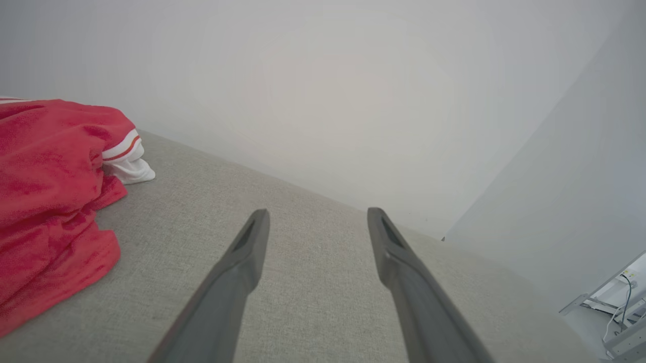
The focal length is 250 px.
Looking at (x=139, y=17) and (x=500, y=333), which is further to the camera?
(x=139, y=17)

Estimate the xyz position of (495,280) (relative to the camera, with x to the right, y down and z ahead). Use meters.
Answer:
(0.295, 0.180, 0.406)

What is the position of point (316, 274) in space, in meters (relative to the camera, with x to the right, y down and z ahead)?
(-0.005, 0.109, 0.268)

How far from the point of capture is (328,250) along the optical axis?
30.6cm

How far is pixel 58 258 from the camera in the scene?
17.4 cm

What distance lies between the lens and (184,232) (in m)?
0.252

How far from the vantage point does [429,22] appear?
19.17 inches

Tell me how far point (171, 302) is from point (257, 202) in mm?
161

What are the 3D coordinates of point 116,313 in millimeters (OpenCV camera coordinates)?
(-152, 104, 176)

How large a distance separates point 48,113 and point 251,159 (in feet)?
1.268

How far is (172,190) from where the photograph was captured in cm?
29.9

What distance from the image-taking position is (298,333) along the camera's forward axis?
0.696 feet

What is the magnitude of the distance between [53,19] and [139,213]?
493 millimetres

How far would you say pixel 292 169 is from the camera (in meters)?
0.625

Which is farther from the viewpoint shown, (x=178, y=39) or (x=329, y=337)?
(x=178, y=39)

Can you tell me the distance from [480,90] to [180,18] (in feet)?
2.110

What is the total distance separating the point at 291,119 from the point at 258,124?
0.248ft

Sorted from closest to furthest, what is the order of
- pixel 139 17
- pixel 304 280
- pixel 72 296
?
pixel 72 296 < pixel 304 280 < pixel 139 17

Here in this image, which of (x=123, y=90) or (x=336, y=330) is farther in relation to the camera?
(x=123, y=90)

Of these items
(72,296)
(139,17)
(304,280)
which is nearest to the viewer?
(72,296)

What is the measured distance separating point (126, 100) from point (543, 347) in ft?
2.774

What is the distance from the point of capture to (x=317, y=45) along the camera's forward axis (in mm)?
495

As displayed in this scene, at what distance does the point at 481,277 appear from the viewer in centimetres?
39.5
